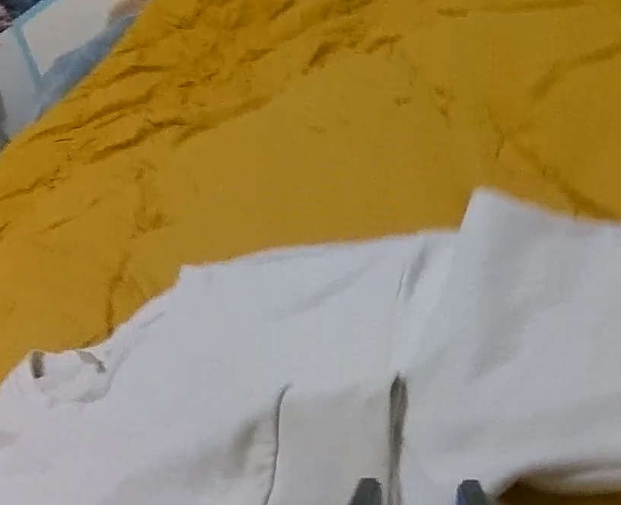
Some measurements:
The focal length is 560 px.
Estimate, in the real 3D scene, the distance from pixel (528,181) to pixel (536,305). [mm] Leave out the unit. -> 136
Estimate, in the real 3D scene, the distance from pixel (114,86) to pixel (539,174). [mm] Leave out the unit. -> 1196
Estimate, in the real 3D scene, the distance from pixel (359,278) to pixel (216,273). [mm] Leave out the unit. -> 124
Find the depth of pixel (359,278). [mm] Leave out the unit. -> 332
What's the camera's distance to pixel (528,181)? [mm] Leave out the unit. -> 348
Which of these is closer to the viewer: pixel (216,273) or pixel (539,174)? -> pixel (539,174)
